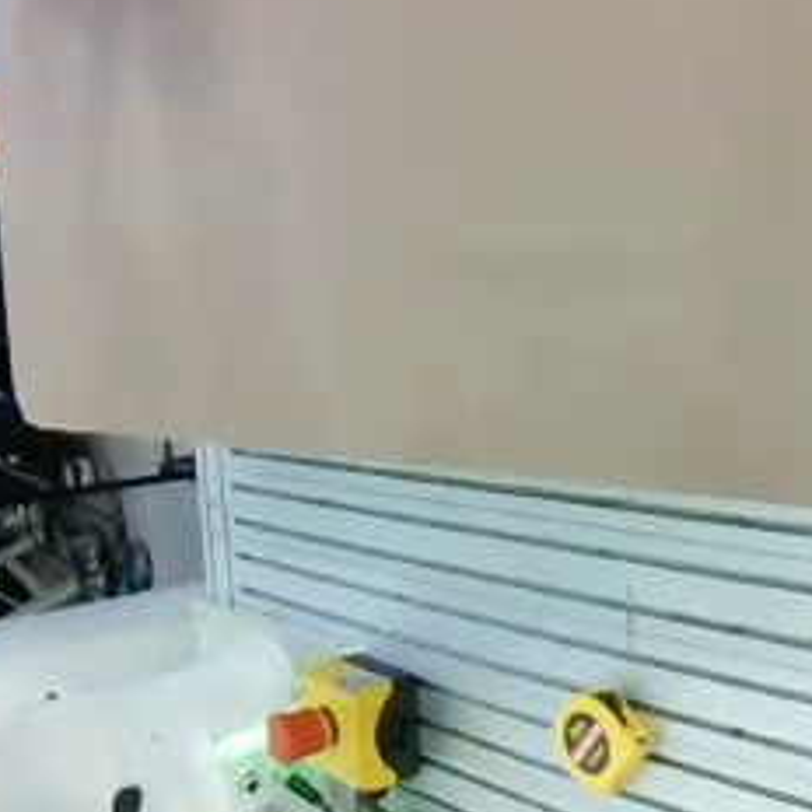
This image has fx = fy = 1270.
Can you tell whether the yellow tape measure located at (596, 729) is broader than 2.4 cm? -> yes
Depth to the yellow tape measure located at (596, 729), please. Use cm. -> 75.3
